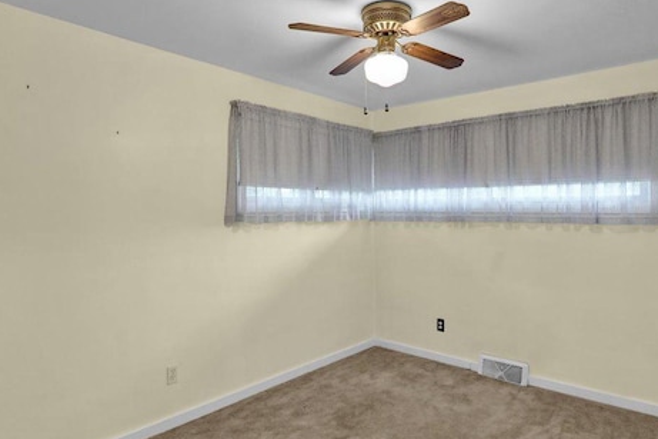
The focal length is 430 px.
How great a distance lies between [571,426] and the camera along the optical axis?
2739mm

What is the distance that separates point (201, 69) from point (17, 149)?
4.11 feet

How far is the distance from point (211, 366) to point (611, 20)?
132 inches

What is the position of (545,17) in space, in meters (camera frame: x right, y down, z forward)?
(1.18, -1.09, 2.21)

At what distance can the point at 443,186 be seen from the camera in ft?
12.9

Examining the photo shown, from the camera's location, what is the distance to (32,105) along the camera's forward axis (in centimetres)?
238

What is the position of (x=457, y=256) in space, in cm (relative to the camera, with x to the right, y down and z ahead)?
(119, 34, 387)

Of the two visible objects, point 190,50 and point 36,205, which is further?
point 190,50

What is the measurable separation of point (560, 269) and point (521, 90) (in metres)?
1.49

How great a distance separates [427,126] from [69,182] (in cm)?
291

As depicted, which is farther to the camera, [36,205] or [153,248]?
[153,248]

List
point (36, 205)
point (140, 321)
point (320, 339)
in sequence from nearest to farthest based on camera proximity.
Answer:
point (36, 205), point (140, 321), point (320, 339)

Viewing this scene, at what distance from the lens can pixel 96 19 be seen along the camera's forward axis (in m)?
2.43

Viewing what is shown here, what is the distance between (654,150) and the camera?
2.77 metres

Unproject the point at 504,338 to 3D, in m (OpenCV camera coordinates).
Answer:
(1.50, 1.00, 3.57)

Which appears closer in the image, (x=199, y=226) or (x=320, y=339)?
(x=199, y=226)

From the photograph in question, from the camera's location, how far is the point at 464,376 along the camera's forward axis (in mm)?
3629

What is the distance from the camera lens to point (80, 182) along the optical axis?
255 cm

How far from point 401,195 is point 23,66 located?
10.0ft

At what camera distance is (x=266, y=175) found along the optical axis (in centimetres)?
344

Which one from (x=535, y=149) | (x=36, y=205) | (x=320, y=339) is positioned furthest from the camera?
(x=320, y=339)

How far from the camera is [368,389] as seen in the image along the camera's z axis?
3.45 meters

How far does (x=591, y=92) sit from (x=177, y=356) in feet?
11.6
